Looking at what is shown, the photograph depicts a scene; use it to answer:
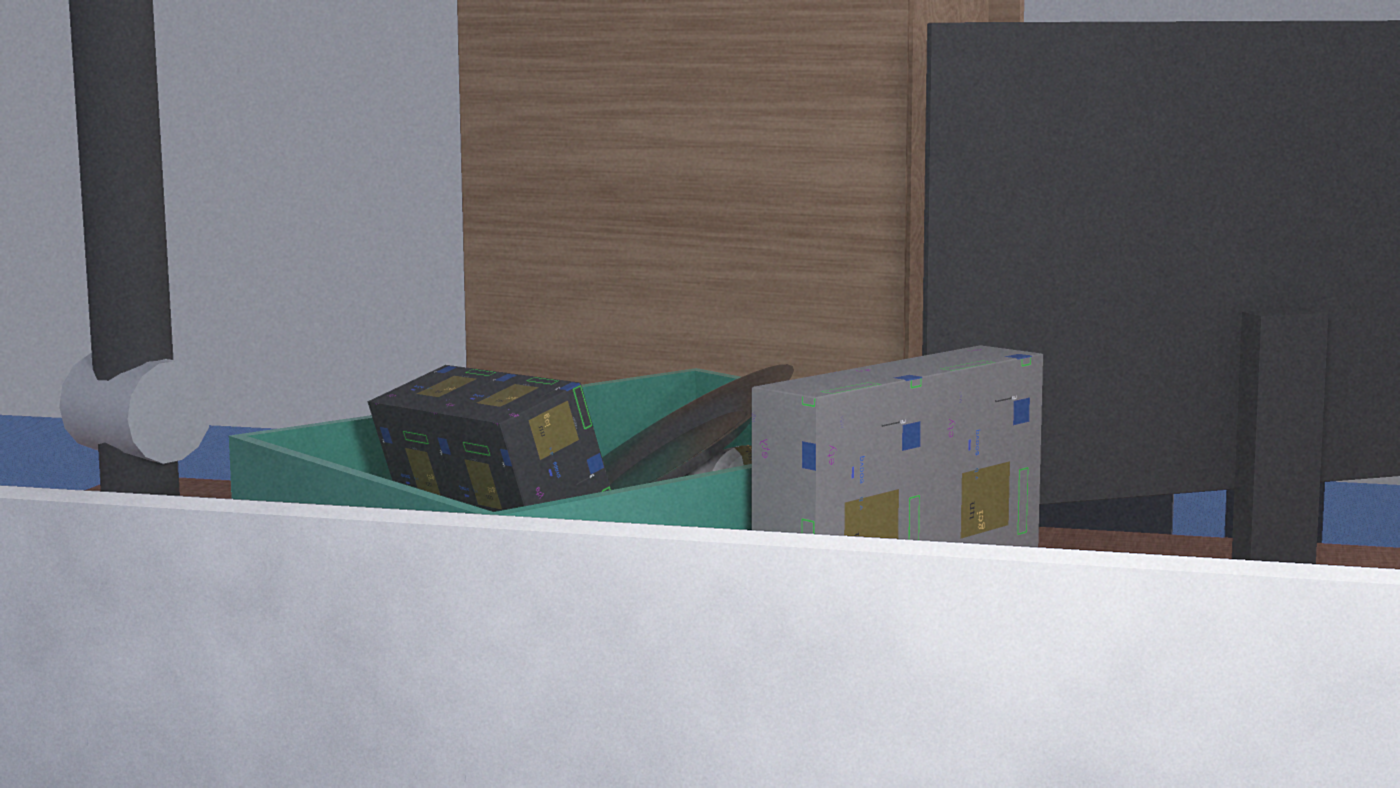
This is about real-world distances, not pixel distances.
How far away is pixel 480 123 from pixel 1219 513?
12.463ft

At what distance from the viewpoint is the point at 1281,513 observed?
58.39 inches

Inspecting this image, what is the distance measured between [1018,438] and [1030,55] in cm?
27.5

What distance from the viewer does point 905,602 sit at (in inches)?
29.68

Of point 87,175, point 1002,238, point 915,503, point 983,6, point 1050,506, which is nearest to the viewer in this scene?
point 915,503

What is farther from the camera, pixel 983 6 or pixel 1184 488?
pixel 983 6

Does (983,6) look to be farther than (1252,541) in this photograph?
Yes

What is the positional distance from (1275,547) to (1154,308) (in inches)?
7.85

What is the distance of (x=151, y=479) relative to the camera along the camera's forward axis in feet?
5.156

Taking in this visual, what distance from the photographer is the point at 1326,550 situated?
6.260 feet

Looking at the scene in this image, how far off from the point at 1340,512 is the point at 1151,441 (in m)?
4.031

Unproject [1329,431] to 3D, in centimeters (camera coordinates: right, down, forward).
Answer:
(46.6, 2.8, 151.5)

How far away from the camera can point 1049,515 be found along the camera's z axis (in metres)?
2.703

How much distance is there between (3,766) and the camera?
87.0cm

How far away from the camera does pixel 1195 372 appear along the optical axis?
1.473 m

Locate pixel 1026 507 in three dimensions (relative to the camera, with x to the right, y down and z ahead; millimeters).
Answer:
(210, 73, 1317)

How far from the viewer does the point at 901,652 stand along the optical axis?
75.8 cm
